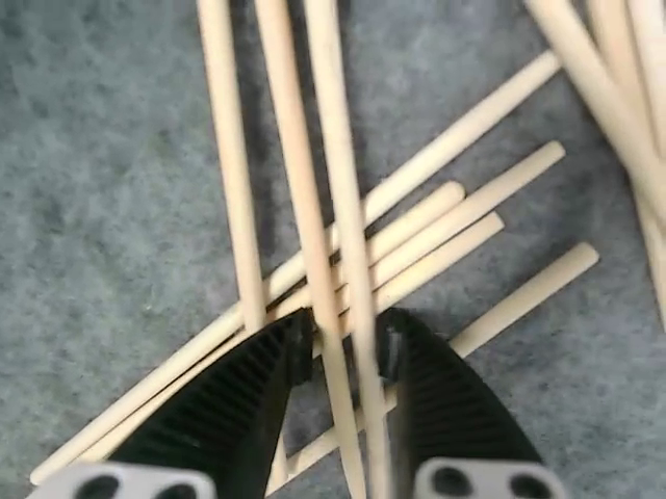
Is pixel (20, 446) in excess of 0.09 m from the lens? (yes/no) yes
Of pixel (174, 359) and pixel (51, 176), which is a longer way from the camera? pixel (174, 359)
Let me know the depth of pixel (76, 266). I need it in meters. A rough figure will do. 0.12 m
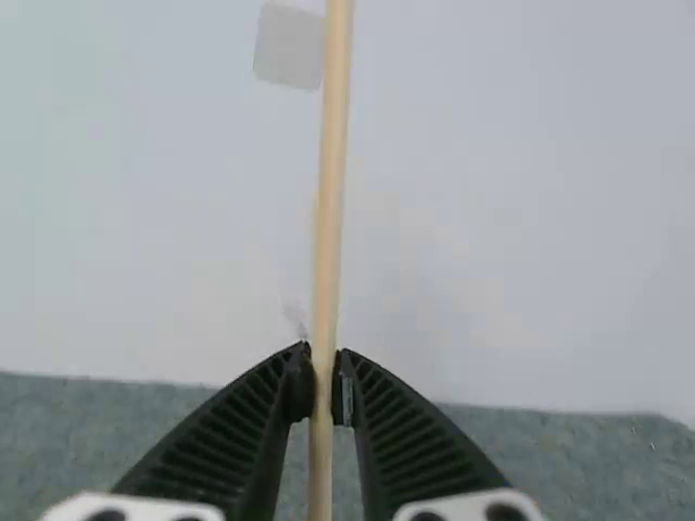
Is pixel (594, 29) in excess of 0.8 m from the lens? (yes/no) no
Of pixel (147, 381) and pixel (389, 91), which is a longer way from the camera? pixel (147, 381)
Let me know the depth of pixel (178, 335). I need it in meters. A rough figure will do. 0.53 m
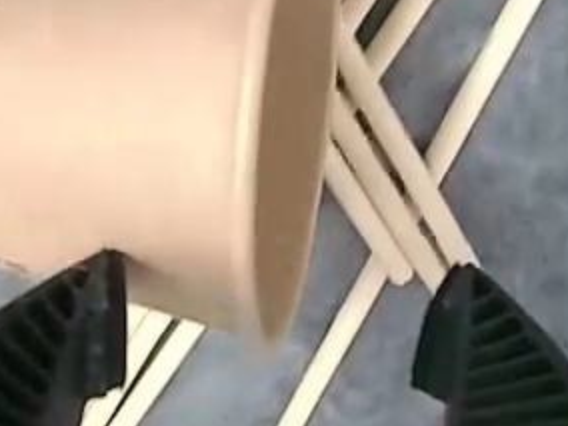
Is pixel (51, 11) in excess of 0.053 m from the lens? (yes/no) yes
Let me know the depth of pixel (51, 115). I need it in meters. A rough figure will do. 0.11 m
